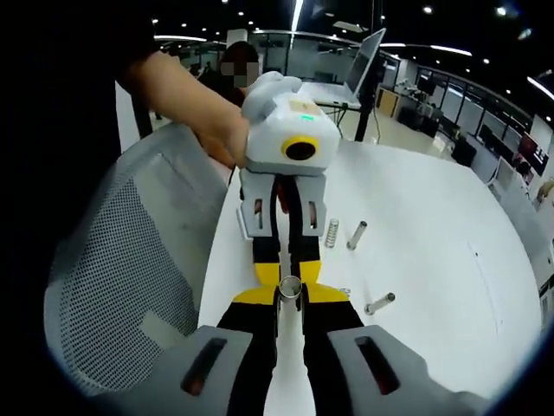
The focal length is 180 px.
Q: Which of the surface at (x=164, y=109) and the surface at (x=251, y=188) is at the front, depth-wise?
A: the surface at (x=251, y=188)
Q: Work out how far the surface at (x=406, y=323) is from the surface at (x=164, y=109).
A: ~46.4cm
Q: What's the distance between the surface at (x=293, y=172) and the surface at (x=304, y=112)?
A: ~6.1cm
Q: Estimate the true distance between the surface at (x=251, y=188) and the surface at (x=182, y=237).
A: ~16.4cm
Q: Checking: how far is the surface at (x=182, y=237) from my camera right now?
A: ~24.3cm
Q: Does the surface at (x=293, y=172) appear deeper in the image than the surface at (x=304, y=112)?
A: yes
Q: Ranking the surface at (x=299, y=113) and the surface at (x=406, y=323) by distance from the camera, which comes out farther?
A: the surface at (x=406, y=323)
